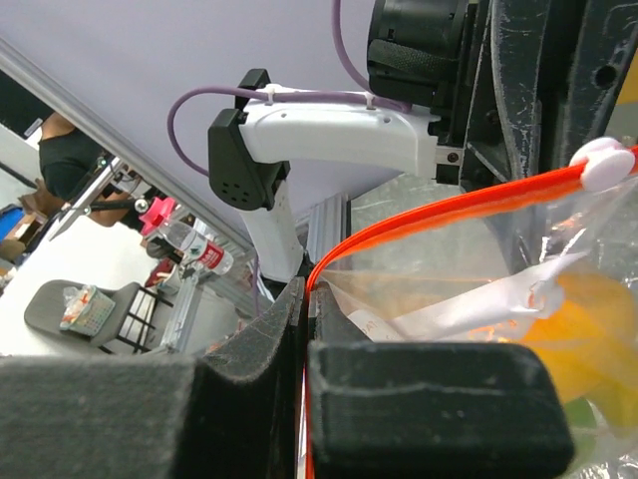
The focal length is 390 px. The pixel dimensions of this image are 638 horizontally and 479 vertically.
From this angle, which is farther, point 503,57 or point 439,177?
point 439,177

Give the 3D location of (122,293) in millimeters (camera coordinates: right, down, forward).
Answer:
(-1365, 382, 2601)

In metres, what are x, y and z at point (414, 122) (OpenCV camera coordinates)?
(0.068, -0.089, 0.304)

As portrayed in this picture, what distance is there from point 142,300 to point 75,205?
186.4cm

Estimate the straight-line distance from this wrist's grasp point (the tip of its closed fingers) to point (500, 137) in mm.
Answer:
115

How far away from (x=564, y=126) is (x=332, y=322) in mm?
123

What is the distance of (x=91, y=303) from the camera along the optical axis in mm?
2397

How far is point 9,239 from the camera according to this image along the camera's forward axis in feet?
8.506

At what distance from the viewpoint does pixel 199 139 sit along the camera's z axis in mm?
794

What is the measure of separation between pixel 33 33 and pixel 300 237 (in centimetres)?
62.3

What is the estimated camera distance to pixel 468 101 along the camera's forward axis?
0.206m

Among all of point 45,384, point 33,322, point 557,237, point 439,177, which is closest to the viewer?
point 45,384

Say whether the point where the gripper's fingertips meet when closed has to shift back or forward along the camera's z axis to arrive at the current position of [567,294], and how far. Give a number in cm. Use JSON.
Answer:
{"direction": "back", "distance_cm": 1.9}

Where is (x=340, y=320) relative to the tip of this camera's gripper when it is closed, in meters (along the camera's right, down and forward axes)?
(0.007, 0.004, -0.052)

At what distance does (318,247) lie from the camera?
0.850 metres

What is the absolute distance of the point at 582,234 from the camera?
0.430 ft

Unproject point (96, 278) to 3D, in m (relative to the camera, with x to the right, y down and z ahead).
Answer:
(-1.569, 0.288, 2.649)

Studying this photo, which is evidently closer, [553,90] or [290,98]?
[553,90]

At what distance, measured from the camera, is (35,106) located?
3.054ft

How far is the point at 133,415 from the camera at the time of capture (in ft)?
0.100

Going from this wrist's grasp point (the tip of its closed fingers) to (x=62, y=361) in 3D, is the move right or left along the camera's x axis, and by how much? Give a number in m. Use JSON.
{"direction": "left", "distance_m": 0.020}

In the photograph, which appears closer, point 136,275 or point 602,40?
point 602,40

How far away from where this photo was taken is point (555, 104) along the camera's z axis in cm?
15.5

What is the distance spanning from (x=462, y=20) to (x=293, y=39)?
1.616 ft

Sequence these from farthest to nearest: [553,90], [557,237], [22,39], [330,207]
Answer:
[330,207] > [22,39] > [553,90] > [557,237]

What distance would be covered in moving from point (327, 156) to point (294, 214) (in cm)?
63.9

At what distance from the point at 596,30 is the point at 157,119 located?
0.781 m
